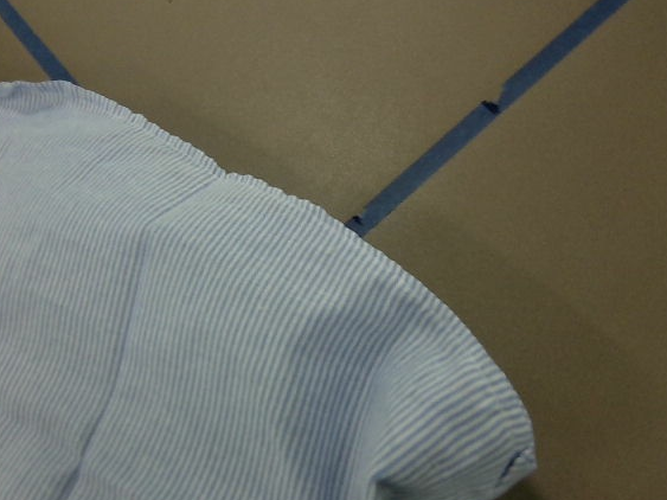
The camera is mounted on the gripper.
Checking the spot at 21,24 against the spot at 611,415, the farther from the camera turns out to be the spot at 21,24.
The z-distance from the camera to the spot at 390,56 is 0.252 metres.
Of the spot at 345,97 and the spot at 223,239, the camera is farther from the spot at 345,97.
The depth of the spot at 546,292 is 0.193 metres.
The z-distance from the camera to the spot at 520,215 is 0.207 metres.
